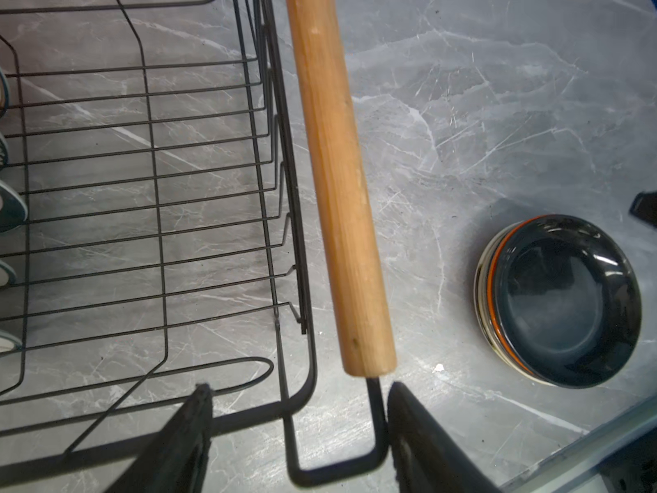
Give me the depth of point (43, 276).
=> The depth is 23.7 centimeters.
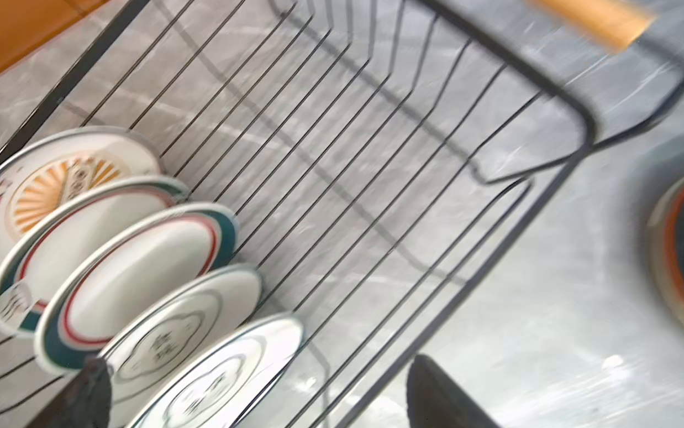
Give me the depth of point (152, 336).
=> The depth is 26.9 centimeters.
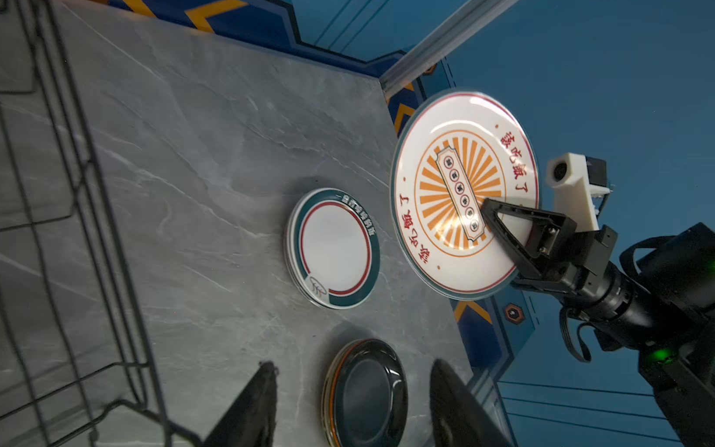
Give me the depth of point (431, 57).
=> The depth is 69.3 centimeters.
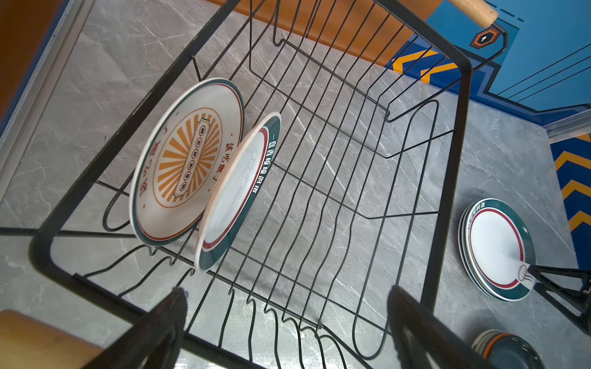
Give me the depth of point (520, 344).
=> The depth is 35.5 centimeters.
